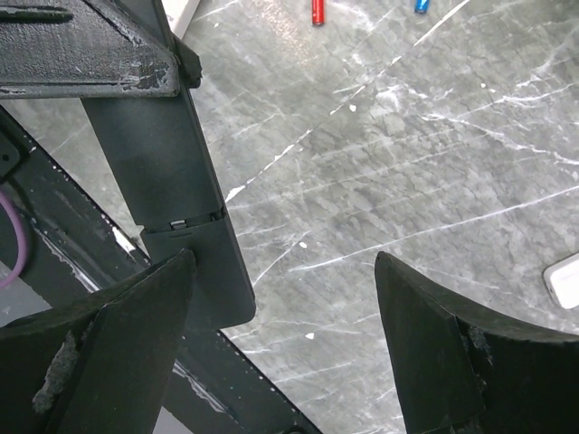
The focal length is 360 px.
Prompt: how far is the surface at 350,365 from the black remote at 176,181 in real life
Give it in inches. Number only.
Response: 13.3

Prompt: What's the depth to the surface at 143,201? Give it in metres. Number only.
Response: 0.143

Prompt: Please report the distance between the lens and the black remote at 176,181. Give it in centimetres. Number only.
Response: 13.9

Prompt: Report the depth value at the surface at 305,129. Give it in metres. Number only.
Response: 0.336

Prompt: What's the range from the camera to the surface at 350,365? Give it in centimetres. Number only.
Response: 40.2

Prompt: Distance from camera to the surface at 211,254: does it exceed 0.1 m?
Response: yes

